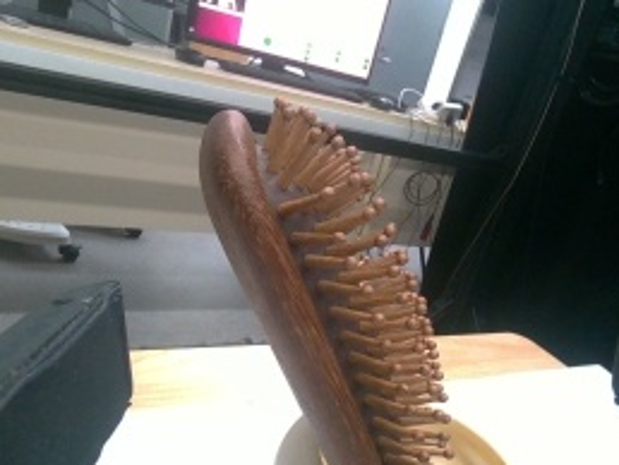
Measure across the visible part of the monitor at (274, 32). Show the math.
Physical span ≈ 61.2 cm
Opposite edges: (188, 32), (380, 32)
Span in the image = 380 - 188 = 192 px
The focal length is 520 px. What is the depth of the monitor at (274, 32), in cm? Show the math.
Depth = focal length × physical span / span in the image = 520 × 61.2 / 192 = 165.8 cm
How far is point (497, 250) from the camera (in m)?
1.40
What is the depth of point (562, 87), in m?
1.26
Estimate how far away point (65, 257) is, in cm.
176.3
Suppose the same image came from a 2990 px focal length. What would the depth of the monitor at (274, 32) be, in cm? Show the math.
Depth = focal length × physical span / span in the image = 2990 × 61.2 / 192 = 953.1 cm
